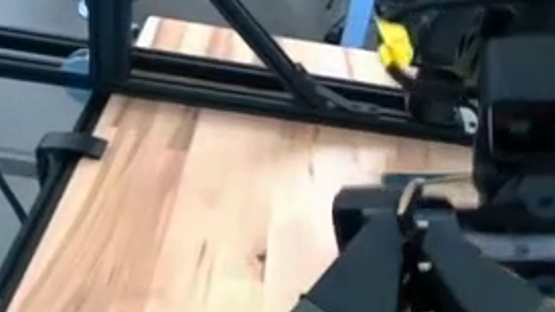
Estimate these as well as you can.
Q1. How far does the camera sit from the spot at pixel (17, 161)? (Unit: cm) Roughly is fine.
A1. around 197cm

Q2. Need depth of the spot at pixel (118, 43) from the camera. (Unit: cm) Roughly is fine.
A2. around 69cm

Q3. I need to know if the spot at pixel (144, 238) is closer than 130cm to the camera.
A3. yes

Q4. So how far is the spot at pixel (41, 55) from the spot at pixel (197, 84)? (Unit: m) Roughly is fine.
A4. around 0.17m

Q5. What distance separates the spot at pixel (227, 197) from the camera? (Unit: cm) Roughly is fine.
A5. around 62cm

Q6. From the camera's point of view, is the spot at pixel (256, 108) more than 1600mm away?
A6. no

